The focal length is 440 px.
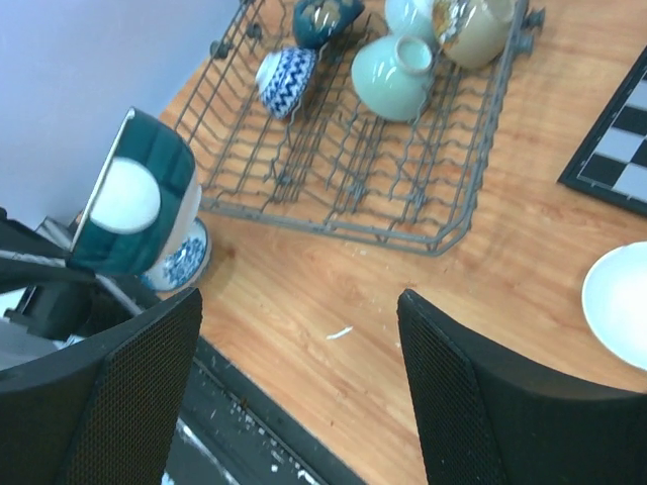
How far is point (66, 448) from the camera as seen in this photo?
6.7 centimetres

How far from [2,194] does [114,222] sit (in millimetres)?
671

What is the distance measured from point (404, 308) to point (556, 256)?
0.41m

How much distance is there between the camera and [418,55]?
551mm

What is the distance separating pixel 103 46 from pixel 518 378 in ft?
2.88

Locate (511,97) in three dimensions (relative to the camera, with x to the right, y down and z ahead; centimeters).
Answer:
(24.7, -19.2, 57.5)

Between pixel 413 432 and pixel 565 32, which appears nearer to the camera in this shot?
pixel 413 432

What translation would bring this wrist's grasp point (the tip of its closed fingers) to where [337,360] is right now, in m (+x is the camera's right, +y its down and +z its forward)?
(0.024, 0.120, 0.366)

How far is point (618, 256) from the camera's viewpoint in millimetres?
402

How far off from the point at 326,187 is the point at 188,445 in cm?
38.0

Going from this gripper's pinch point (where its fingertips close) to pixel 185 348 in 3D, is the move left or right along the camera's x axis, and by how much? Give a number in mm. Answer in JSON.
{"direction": "left", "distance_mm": 33}

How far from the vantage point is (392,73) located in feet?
1.78

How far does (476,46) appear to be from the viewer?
21.38 inches

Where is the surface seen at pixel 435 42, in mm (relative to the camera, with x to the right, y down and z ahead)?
(152, -272, 591)

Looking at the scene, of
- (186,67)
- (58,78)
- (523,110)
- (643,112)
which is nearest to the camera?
(643,112)

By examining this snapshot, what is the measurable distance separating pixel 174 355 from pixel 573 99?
59.0cm

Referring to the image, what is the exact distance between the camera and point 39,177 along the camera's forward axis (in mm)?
773

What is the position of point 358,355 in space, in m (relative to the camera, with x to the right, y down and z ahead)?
(0.040, 0.131, 0.509)

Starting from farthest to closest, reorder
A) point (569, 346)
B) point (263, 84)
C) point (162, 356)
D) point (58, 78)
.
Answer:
point (58, 78) → point (263, 84) → point (569, 346) → point (162, 356)

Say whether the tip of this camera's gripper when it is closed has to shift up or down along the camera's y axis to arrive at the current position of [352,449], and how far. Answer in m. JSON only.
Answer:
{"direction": "down", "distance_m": 0.205}

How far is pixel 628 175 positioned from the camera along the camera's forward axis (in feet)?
1.52

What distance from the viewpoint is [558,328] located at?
448 millimetres

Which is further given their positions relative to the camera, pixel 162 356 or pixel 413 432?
pixel 413 432

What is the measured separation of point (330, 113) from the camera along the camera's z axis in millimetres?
672

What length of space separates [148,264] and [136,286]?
17.85 inches

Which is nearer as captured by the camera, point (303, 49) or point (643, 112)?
point (643, 112)

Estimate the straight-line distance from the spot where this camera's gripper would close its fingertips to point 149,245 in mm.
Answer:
156
